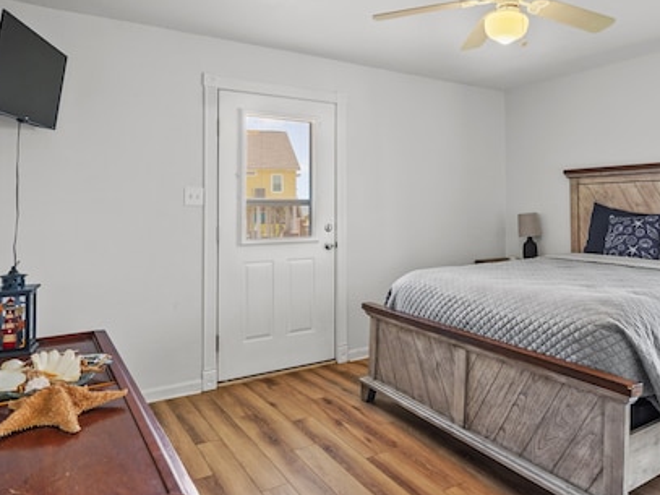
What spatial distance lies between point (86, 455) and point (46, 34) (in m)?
2.69

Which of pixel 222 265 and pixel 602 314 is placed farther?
pixel 222 265

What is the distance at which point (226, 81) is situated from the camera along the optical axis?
3496 mm

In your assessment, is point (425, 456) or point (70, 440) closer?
point (70, 440)

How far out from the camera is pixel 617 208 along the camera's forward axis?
3729 millimetres

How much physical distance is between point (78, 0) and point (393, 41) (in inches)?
71.9

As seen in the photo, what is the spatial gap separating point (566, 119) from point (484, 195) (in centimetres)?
97

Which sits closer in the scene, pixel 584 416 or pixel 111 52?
pixel 584 416

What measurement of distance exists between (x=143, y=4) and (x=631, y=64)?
337cm

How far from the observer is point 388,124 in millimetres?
4158

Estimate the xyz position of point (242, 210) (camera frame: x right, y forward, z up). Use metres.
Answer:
(-0.58, 3.59, 0.25)

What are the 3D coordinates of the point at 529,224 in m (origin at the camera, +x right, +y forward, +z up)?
(1.77, 4.36, 0.20)

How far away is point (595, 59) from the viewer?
3.68 metres

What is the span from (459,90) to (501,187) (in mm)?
1002

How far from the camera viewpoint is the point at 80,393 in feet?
4.67

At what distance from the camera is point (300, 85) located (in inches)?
148

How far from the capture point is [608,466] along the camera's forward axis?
166cm

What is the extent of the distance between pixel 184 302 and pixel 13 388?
191 cm

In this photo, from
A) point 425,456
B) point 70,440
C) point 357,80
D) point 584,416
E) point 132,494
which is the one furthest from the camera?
point 357,80

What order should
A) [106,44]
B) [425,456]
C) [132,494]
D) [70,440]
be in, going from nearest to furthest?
[132,494] < [70,440] < [425,456] < [106,44]

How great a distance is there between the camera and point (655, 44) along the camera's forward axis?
3304 mm

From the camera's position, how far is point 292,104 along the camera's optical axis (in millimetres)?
3739

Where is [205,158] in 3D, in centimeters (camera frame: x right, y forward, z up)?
(-79, 345, 58)
